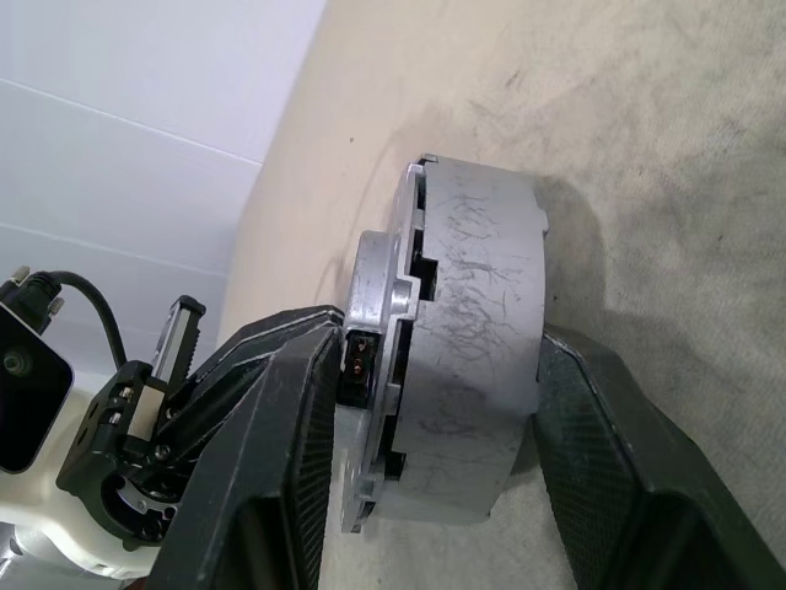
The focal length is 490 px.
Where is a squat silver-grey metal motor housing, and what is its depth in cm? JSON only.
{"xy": [448, 288], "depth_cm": 9.2}
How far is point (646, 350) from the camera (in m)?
0.088
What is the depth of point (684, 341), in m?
0.084
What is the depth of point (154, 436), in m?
0.161
